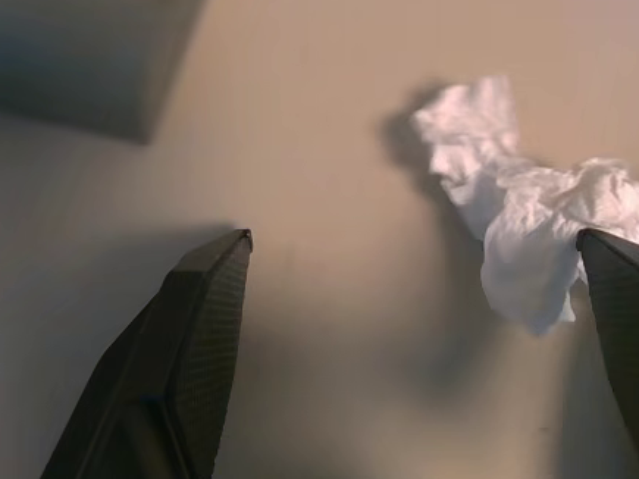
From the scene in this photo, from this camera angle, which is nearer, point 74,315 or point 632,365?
point 632,365

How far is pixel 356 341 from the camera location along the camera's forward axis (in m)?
0.136

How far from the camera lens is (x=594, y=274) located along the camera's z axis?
113mm

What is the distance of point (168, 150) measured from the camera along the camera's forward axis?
145 mm

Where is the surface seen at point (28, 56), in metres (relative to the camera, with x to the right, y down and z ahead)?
(-0.069, -0.044, 0.142)

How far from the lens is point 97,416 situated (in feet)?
0.261

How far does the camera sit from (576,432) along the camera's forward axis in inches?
5.33

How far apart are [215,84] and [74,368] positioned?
0.076 m

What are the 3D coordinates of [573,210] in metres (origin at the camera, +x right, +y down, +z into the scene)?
(0.058, -0.007, 0.128)

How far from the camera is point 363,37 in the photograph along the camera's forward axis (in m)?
0.164

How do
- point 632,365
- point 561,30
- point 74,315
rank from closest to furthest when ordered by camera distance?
point 632,365 < point 74,315 < point 561,30

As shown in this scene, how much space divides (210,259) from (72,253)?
4.2 centimetres

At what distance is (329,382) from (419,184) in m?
0.056

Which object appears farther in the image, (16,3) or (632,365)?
(16,3)

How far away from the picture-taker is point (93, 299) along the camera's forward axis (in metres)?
0.132

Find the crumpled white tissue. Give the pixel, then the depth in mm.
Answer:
(535,218), 128 mm

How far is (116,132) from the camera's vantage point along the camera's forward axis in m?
0.144

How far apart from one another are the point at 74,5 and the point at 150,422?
0.371 feet
